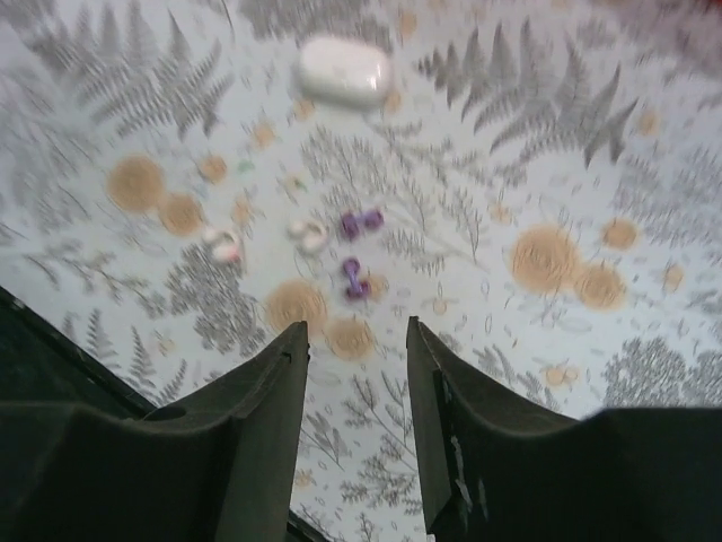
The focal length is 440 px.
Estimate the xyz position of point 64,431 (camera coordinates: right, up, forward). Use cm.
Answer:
(-2.2, -1.2, 3.3)

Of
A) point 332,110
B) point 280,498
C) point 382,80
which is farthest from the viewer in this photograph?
point 332,110

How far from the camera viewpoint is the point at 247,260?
30.6cm

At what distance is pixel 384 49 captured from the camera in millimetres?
316

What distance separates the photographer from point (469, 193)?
1.002 feet

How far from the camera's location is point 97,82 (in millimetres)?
321

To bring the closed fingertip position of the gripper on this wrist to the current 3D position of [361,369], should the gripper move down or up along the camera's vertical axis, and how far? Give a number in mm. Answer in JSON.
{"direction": "down", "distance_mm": 44}

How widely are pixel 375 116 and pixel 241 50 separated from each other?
109 millimetres

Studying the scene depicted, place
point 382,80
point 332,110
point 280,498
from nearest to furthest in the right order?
point 280,498 < point 382,80 < point 332,110

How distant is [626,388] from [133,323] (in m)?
0.337

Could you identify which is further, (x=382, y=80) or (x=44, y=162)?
(x=44, y=162)

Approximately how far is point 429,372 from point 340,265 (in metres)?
0.208

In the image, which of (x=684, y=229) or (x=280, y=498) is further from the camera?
(x=684, y=229)

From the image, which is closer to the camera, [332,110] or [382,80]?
[382,80]

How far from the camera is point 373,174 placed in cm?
30.9

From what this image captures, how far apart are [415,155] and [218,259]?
6.05 inches

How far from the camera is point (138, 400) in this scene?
0.303m

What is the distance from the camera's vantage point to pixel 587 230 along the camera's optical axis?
301mm

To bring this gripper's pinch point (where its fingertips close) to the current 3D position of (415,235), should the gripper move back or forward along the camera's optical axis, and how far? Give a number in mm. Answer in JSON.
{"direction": "forward", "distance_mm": 155}

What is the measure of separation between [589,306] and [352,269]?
162 mm

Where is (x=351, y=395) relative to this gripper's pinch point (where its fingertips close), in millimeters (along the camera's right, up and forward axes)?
(-5, -61, 148)

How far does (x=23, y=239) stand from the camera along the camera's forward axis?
1.025 feet

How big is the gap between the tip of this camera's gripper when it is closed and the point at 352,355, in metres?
0.154

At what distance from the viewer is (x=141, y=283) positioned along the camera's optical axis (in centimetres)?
30.7

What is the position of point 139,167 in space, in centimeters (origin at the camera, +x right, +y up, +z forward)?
(-15.9, 7.7, 31.4)

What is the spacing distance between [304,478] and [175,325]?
13.5 cm

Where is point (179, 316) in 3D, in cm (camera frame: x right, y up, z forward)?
(-12.5, -2.8, 30.5)
